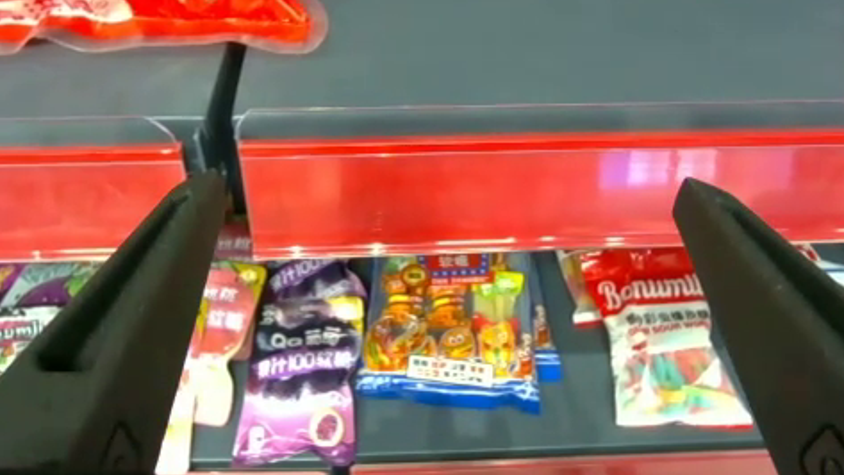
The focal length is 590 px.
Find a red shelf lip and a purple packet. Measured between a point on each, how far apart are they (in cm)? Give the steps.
Red shelf lip: pixel (693, 470), depth ~ 47.9 cm
Purple packet: pixel (297, 415), depth ~ 48.1 cm
Offset across the image ~ 32.7 cm
Depth offset = 48.1 - 47.9 = 0.2 cm
Total distance = sqrt(offset across the image**2 + depth offset**2) = sqrt(32.7**2 + 0.2**2) = 32.7 cm
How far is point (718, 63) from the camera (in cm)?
19.0
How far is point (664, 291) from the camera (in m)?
0.524
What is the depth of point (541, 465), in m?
0.470
